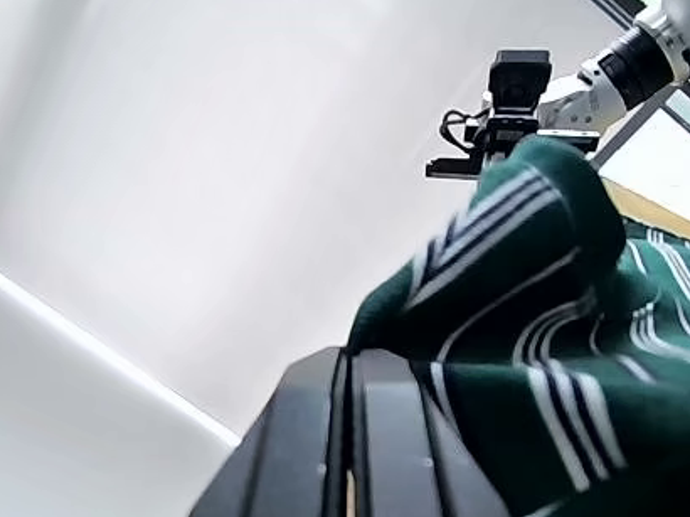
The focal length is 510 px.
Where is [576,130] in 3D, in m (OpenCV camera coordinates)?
(0.238, -0.130, 0.541)

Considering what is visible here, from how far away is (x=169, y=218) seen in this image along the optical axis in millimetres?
1027

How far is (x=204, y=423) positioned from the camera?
3.689ft

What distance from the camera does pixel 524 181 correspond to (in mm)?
100

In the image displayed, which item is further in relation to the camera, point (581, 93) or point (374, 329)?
point (581, 93)

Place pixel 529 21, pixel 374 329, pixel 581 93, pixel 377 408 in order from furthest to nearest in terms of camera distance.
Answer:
1. pixel 529 21
2. pixel 581 93
3. pixel 374 329
4. pixel 377 408

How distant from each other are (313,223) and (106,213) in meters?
0.421

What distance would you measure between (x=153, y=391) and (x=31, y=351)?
251 mm

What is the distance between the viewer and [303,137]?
96.7 centimetres

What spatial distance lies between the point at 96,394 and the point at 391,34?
2.908 ft

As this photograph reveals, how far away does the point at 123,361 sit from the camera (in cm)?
110.6

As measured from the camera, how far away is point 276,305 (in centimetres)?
105.8

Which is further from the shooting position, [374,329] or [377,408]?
[374,329]

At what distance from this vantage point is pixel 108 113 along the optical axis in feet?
3.234

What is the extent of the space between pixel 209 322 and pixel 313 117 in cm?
47.5

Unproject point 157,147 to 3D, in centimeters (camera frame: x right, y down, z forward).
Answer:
(-35.9, -21.0, 99.3)

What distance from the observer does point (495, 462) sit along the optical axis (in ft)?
0.259
